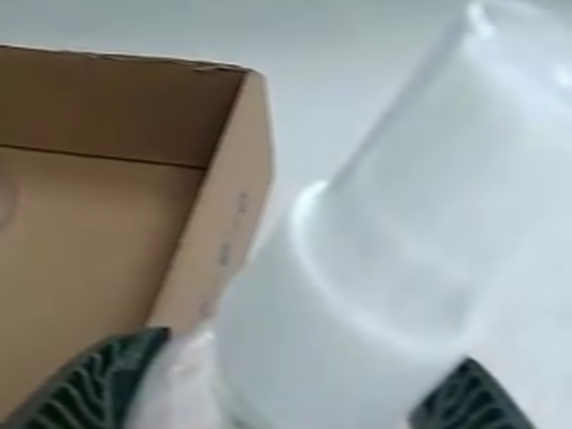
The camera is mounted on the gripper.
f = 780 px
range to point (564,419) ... 0.238 metres
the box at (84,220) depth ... 0.315 metres
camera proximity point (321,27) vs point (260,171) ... point (260,171)
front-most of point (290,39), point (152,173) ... point (152,173)
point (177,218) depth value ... 0.311 metres
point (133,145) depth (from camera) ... 0.325 metres
